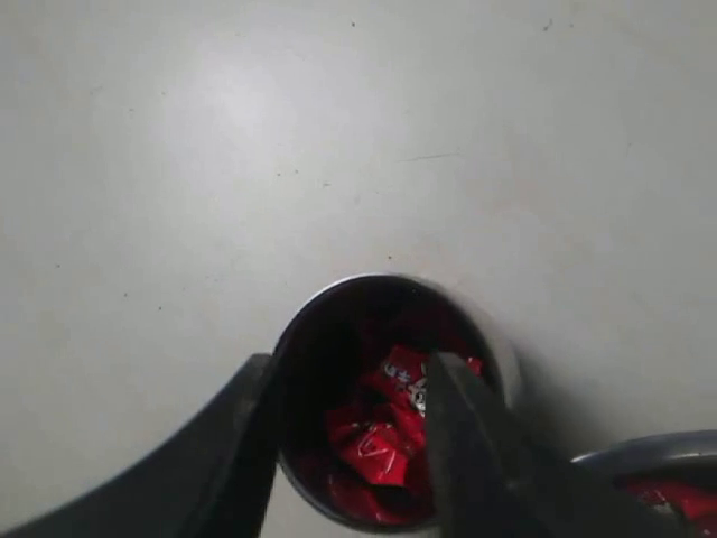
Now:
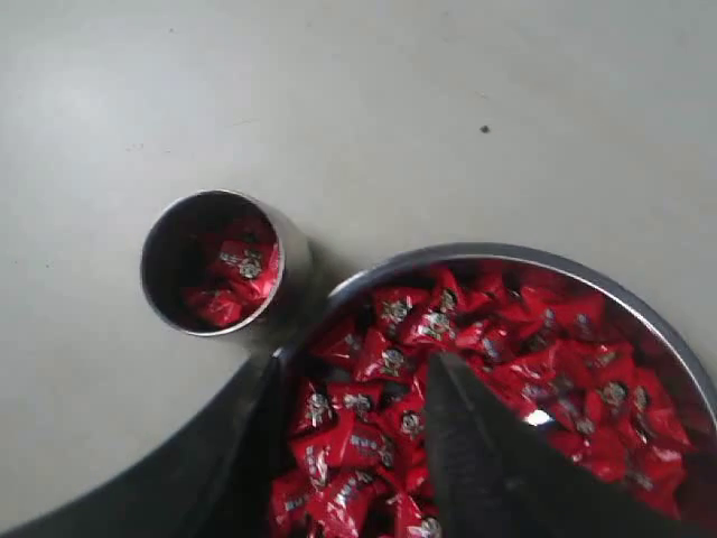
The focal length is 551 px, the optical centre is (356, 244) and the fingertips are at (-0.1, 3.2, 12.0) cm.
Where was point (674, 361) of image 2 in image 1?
out of view
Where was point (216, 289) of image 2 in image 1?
[372, 420]
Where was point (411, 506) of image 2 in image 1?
out of view
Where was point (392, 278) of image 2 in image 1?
[669, 467]
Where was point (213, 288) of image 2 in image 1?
[367, 417]
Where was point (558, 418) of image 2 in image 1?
out of view
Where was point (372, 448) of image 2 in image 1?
out of view
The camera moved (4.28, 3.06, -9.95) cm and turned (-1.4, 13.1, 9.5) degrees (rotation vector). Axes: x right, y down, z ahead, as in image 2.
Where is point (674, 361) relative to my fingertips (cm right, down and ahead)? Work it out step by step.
Match in image 1: out of view, so can't triangulate
Estimated depth: about 26.1 cm
Right of the camera: about 14.9 cm
Down from the camera: about 5.5 cm
Offset = (right, down, depth) - fingertips = (14.9, 5.5, 26.1) - (-0.1, 3.2, 12.0) = (15.0, 2.3, 14.1) cm
Between the fingers? no
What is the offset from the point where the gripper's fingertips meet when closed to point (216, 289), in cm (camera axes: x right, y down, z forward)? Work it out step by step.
Match in image 1: (372, 420)
Lens distortion: small
With the camera's turn undone = (372, 420) rotated by (1.4, -13.1, -9.5) degrees = (274, 413)
Shift in y = 413 - 289 = 124 px
Pixels from centre = 413 - 244 = 169 px
Depth = (focal length * move down - pixels from centre * move ahead) / shift = (551 * 3.06 - 169 * (-9.95)) / 124 = (1686.06 - (-1681.55)) / 124 = 3367.61 / 124 = 27.2 cm
Right of the camera = (x - centre x) * depth / focal length = (216 - 356) * 27.2 / 551 = -6.9 cm
Down from the camera = (y - centre y) * depth / focal length = (289 - 244) * 27.2 / 551 = 2.2 cm
Offset = (right, down, depth) - fingertips = (-6.9, 2.2, 27.2) - (-0.1, 3.2, 12.0) = (-6.8, -1.0, 15.2) cm
Between the fingers? no
